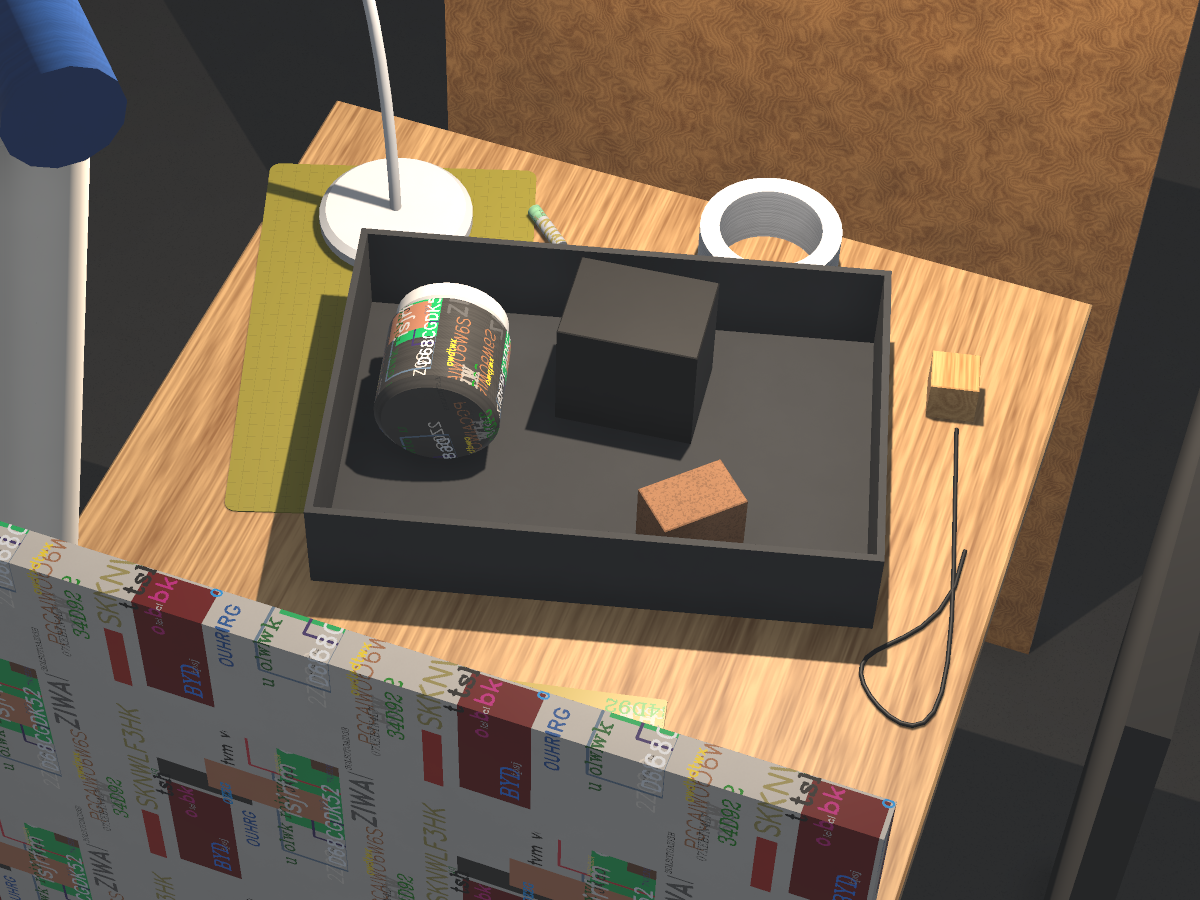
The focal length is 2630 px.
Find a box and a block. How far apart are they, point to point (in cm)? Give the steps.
Box: pixel (694, 506), depth ≈ 176.3 cm
Block: pixel (953, 386), depth ≈ 186.1 cm
Offset in the image plane ≈ 20.4 cm
Depth offset = 186.1 - 176.3 = 9.8 cm
Total distance = √(offset in the image plane² + depth offset²) = √(20.4² + 9.8²) = 22.6 cm
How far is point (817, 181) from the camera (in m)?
2.32
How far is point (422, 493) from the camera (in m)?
1.83
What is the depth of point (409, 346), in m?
1.80
